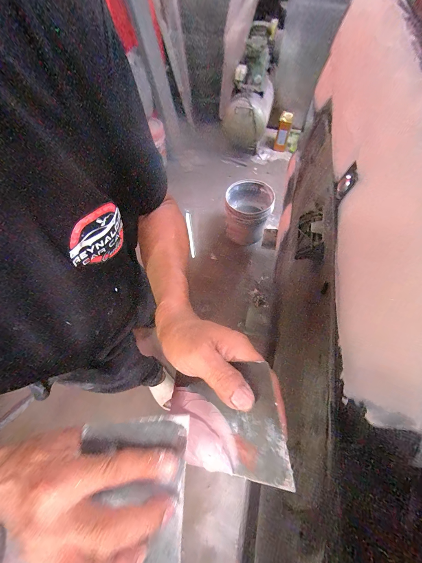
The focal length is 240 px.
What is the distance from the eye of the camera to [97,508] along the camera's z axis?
167 mm

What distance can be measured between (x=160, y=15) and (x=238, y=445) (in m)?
2.288

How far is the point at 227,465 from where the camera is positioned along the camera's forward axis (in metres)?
0.197

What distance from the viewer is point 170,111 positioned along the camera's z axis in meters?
1.840

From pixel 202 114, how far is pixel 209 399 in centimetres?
214.8

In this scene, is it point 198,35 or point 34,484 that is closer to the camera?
point 34,484

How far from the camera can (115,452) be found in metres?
0.190

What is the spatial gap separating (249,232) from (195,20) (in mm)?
1345

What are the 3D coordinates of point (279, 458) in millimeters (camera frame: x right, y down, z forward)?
(52, 134, 179)

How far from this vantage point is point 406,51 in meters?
0.379

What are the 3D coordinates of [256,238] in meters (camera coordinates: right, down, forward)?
(0.290, -0.272, 1.505)

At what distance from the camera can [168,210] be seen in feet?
1.163

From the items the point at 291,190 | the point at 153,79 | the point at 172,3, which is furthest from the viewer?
the point at 153,79

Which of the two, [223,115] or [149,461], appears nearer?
[149,461]

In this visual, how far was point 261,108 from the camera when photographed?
160.2 centimetres

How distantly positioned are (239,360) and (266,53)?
1977 mm

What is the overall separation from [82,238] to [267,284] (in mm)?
1310

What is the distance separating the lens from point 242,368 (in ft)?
0.696

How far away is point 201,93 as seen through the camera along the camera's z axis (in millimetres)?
1724

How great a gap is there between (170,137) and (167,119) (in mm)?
117

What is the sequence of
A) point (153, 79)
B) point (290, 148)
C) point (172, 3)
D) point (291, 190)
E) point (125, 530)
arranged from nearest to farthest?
point (125, 530) < point (291, 190) < point (172, 3) < point (153, 79) < point (290, 148)

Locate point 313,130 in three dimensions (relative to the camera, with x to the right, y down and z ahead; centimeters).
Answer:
(26.5, -39.1, 61.1)
